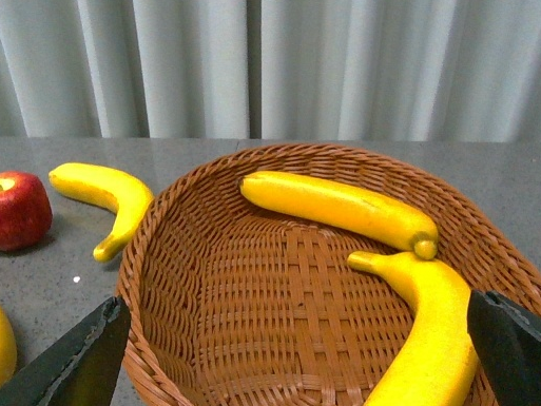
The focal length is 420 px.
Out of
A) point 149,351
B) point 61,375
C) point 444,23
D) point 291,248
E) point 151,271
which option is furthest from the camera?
point 444,23

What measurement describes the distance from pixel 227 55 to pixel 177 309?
1.382ft

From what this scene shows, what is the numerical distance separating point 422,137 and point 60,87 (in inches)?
22.26

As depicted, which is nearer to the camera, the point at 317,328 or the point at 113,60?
the point at 317,328

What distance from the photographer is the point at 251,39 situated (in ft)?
1.975

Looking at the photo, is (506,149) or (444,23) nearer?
(444,23)

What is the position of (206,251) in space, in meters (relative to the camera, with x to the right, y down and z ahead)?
(-0.056, 0.042, 0.362)

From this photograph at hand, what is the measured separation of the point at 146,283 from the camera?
0.871ft

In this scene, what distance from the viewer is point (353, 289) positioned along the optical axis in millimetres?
330

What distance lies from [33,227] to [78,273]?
67 millimetres

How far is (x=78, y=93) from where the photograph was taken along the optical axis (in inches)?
25.69

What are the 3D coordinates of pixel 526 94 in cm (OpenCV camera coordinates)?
(37.2, -15.8, 62.5)

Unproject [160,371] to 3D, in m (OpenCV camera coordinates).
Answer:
(-0.051, 0.079, 0.191)

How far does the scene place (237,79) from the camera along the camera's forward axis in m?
0.613

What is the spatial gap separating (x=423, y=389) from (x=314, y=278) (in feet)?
0.462

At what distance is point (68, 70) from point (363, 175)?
0.488 meters

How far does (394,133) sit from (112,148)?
1.438 ft

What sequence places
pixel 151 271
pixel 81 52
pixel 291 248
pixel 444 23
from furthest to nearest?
pixel 81 52, pixel 444 23, pixel 291 248, pixel 151 271

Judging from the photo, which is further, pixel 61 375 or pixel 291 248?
pixel 291 248

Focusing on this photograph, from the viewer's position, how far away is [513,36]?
595 millimetres

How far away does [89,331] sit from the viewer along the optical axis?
0.083 metres

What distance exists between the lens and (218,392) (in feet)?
0.803

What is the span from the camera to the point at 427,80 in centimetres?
62.1
